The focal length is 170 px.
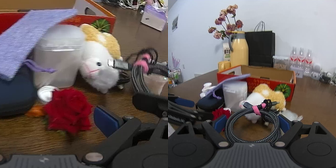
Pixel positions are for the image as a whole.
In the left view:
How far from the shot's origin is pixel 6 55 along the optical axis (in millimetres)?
175

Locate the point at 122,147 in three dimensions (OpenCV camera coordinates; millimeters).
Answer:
(19, 30, 76)

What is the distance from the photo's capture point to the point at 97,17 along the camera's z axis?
327mm

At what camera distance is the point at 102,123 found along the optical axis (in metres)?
0.135

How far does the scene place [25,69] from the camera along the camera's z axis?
0.667ft

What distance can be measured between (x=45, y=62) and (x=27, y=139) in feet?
0.309

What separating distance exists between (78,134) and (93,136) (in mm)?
19

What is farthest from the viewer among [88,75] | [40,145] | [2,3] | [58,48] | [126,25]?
[126,25]

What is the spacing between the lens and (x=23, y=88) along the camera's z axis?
0.180 metres

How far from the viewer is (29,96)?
0.579 ft

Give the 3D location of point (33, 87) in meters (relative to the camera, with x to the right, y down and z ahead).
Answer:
(-0.057, 0.005, 0.187)

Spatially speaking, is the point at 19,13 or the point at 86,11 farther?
the point at 86,11

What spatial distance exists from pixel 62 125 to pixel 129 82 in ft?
0.542

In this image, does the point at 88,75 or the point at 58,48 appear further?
the point at 88,75

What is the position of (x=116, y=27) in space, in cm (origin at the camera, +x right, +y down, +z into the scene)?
(10.5, -17.0, 50.9)

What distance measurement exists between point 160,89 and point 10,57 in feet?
0.729

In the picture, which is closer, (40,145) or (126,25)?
(40,145)

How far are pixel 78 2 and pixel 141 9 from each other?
0.492 meters

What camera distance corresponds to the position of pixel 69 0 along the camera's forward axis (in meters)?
0.499

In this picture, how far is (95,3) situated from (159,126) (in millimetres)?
395

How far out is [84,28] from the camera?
26.5 cm

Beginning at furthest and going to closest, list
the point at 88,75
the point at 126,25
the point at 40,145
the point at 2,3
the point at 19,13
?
the point at 126,25, the point at 2,3, the point at 19,13, the point at 88,75, the point at 40,145

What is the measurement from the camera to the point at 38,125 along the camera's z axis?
0.191m
